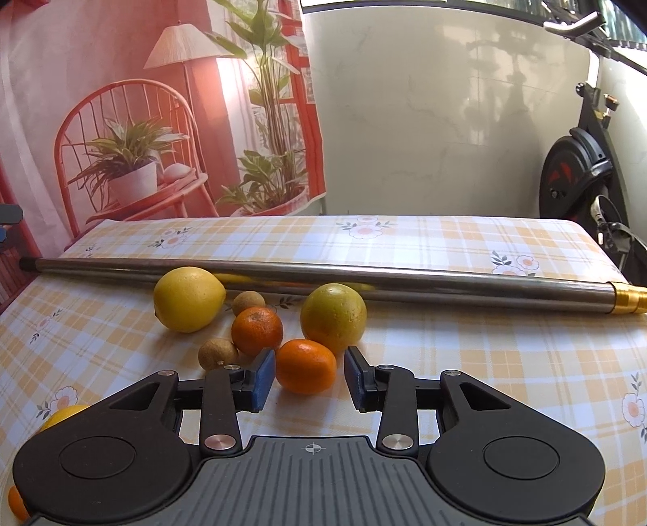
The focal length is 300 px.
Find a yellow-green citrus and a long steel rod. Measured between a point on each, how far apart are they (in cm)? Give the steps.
Yellow-green citrus: pixel (334, 318), depth ≈ 18.9 cm
Long steel rod: pixel (324, 275), depth ≈ 24.1 cm
Difference across the image ≈ 2.8 cm
Depth difference = 24.1 − 18.9 = 5.2 cm
Distance = √(difference across the image² + depth difference²) = √(2.8² + 5.2²) = 5.9 cm
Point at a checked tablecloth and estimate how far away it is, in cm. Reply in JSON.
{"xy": [485, 364], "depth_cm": 17.8}
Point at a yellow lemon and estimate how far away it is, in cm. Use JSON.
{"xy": [189, 300], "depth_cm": 22.1}
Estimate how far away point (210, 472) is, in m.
0.048
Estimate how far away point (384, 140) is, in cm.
112.0
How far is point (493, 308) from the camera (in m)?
0.214
